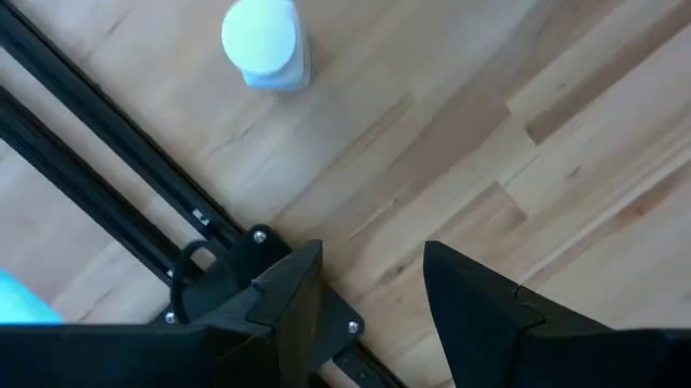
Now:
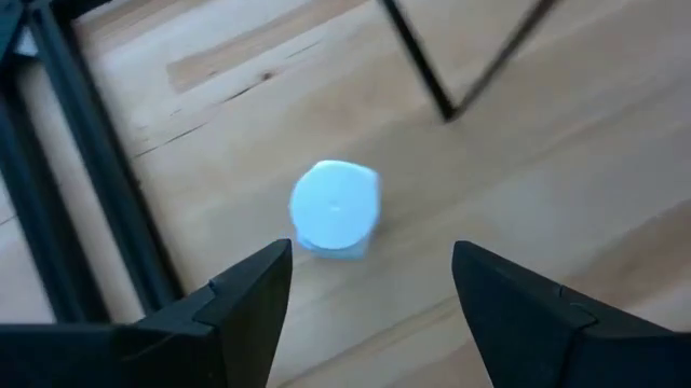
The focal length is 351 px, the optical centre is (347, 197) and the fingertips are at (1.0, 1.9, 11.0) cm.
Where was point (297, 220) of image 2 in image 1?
[235, 58]
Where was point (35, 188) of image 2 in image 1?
[9, 116]
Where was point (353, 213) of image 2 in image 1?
[277, 30]
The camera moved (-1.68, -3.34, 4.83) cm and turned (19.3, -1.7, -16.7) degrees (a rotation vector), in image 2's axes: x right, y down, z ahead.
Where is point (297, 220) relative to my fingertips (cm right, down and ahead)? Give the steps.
Same point in image 1: (235, 58)
Lens distortion: small
With the camera's turn undone = (235, 58) rotated by (-19.3, 1.7, 16.7) degrees = (279, 160)
Disparity in y = 160 - 220 = -60 px
Pixels from centre = 160 - 197 = -37 px
Depth = (focal length * move down - pixels from centre * move ahead) / disparity = (351 * (-3.34) - (-37) * 4.83) / (-60) = (-1172.34 - (-178.71)) / (-60) = -993.63 / (-60) = 16.6 cm
Right of the camera = (x - centre x) * depth / focal length = (297 - 347) * 16.6 / 351 = -2.4 cm
Down from the camera = (y - centre y) * depth / focal length = (220 - 197) * 16.6 / 351 = 1.1 cm
Offset = (right, down, depth) - fingertips = (-2.4, 1.1, 16.6) - (1.0, 1.9, 11.0) = (-3.4, -0.8, 5.6) cm
Between the fingers? no
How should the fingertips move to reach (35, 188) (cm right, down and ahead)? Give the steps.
Same point in image 1: (9, 116)
Lens distortion: small
With the camera's turn undone = (9, 116) rotated by (-19.3, 1.7, 16.7) degrees = (66, 150)
Disparity in y = 150 - 188 = -38 px
Pixels from centre = 150 - 197 = -47 px
Depth = (focal length * move down - pixels from centre * move ahead) / disparity = (351 * (-3.34) - (-47) * 4.83) / (-38) = (-1172.34 - (-227.01)) / (-38) = -945.33 / (-38) = 24.9 cm
Right of the camera ~ -22.5 cm
Down from the camera ~ -0.7 cm
Offset = (right, down, depth) - fingertips = (-22.5, -0.7, 24.9) - (1.0, 1.9, 11.0) = (-23.5, -2.6, 13.9) cm
Between the fingers? no
